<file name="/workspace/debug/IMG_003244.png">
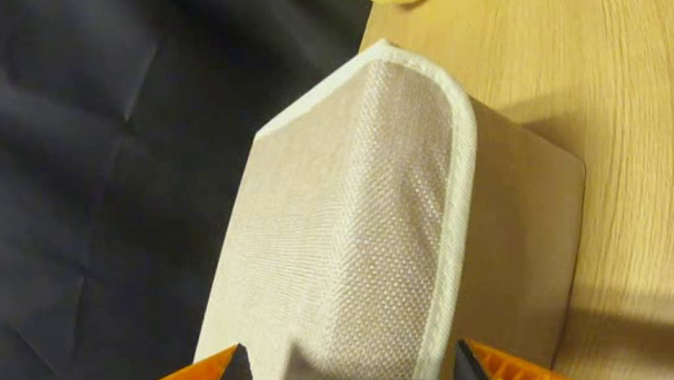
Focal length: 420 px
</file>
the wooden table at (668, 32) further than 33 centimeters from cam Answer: no
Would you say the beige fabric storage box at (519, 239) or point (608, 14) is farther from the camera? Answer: That's point (608, 14).
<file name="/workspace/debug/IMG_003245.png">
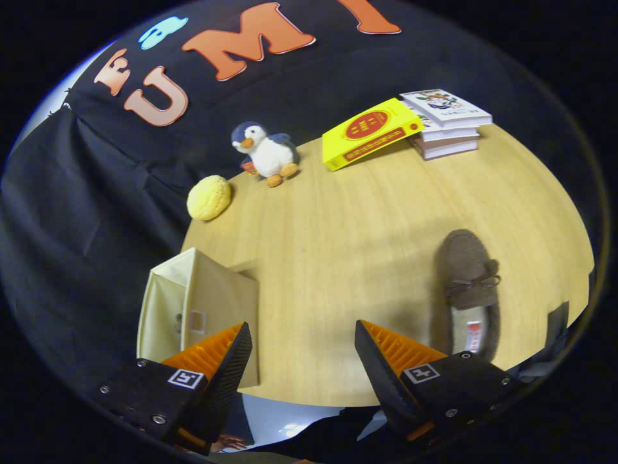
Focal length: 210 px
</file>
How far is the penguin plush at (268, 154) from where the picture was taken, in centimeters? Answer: About 53.9 centimeters from the camera.
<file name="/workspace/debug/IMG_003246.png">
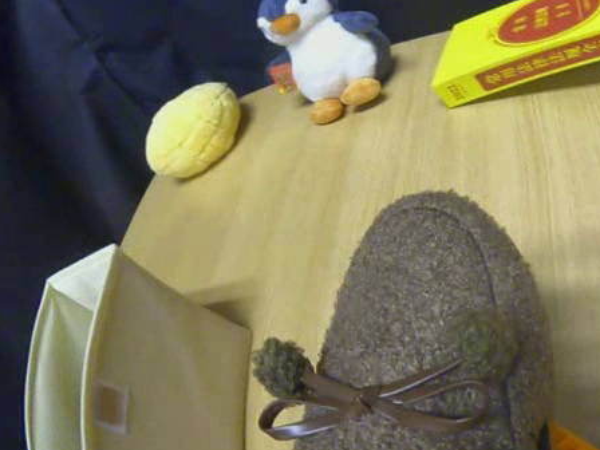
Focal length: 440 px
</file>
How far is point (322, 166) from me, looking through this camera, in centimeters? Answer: About 53.2 centimeters from the camera.
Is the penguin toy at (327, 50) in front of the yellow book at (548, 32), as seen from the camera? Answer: no
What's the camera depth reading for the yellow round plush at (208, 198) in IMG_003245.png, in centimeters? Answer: About 60.4 centimeters from the camera.
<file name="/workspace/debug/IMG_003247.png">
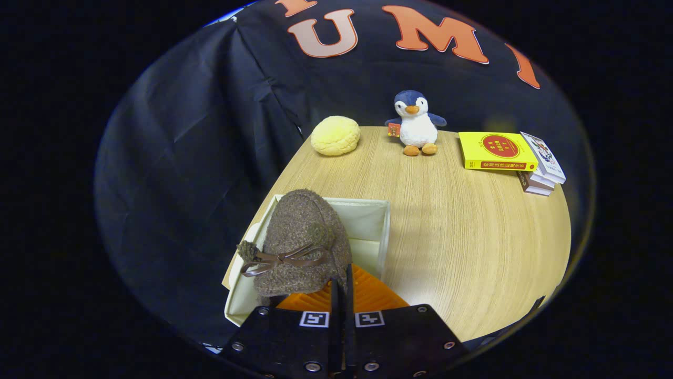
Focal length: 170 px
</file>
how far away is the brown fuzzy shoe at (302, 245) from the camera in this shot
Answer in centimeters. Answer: Close to 13.3 centimeters.
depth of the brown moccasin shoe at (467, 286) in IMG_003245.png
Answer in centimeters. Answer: Close to 18.0 centimeters.
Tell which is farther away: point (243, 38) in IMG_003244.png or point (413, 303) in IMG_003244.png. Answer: I think point (243, 38) in IMG_003244.png.
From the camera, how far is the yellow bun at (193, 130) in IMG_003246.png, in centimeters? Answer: Maybe 65.6 centimeters.
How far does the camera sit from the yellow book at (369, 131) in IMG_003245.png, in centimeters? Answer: About 43.3 centimeters from the camera.
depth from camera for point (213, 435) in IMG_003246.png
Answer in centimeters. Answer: Looks like 33.5 centimeters.
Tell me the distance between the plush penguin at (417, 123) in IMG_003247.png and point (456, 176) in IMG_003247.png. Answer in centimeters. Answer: approx 21.0 centimeters
